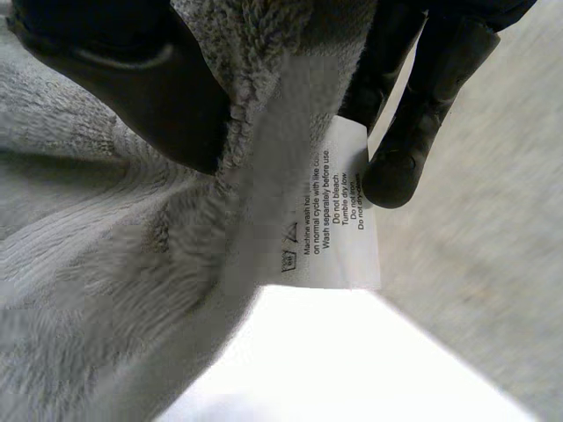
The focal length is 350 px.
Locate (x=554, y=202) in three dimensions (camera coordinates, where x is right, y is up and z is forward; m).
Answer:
(0.434, 0.009, 0.539)

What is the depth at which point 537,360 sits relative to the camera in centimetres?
57.7

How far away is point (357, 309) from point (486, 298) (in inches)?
8.86

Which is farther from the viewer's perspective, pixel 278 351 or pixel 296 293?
pixel 296 293

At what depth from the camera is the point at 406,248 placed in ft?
2.190

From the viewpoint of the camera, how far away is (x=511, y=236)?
0.574m

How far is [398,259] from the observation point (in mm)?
679

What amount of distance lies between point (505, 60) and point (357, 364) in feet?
1.742

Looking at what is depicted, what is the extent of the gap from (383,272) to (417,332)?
0.126 meters

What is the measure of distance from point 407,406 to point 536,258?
0.323 m

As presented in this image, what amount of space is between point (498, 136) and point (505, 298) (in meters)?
0.276

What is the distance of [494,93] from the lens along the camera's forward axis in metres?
0.563

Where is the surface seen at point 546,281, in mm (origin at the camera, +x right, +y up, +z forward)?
(435, -120, 557)

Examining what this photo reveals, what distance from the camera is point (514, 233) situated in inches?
22.51

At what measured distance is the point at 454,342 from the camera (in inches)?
25.27

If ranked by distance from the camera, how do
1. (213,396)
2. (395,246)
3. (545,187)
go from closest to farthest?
1. (213,396)
2. (545,187)
3. (395,246)

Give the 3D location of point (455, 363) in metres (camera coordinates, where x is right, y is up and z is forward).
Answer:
(0.319, -0.281, 0.620)

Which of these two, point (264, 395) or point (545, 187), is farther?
point (545, 187)

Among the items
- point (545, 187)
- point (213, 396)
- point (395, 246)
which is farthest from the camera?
point (395, 246)

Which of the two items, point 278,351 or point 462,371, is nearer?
point 278,351

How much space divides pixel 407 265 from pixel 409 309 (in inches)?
3.49

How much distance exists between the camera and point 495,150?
57.2 cm

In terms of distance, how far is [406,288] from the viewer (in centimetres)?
67.7
